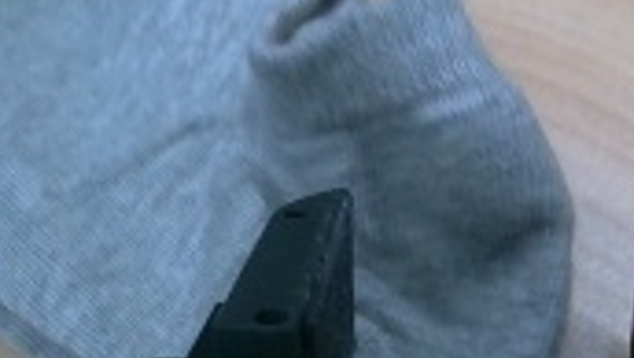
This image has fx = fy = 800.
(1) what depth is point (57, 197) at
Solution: approx. 13.5 cm
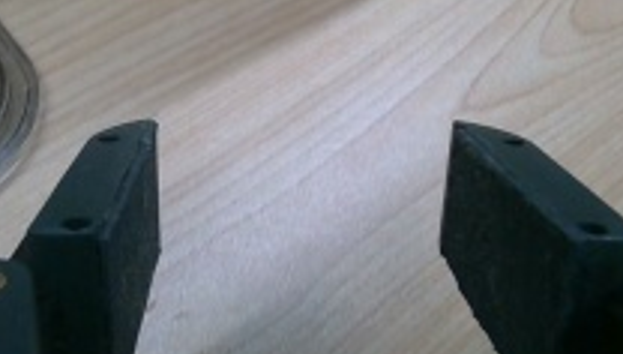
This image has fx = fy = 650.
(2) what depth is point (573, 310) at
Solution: approx. 7.4 cm
